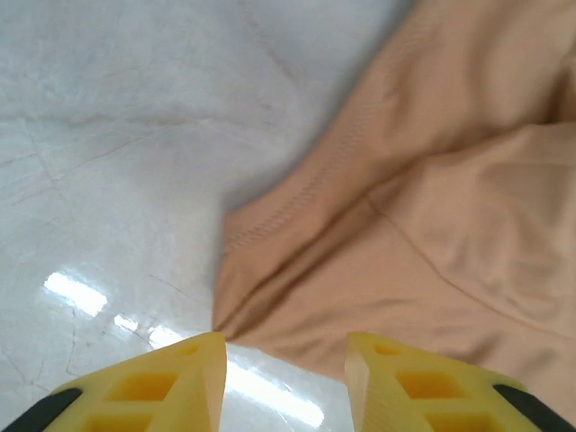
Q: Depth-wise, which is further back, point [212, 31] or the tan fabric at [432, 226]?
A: The tan fabric at [432, 226].
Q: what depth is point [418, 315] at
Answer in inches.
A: About 6.7 inches.
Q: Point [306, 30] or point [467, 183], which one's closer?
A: Point [306, 30].
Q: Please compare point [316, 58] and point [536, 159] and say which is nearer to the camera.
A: Point [316, 58].
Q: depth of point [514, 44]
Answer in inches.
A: About 5.9 inches.
